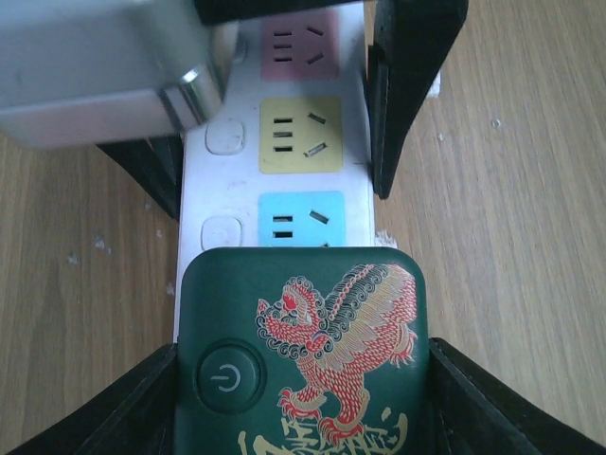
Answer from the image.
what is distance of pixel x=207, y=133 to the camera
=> 14.8 cm.
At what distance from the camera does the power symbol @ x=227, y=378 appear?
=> 7.3 cm.
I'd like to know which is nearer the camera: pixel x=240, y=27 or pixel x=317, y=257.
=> Pixel x=317, y=257.
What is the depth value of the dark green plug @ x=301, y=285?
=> 7.6 cm.
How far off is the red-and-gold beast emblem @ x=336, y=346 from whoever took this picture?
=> 7.3 cm.
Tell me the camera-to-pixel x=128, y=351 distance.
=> 16.8 cm.
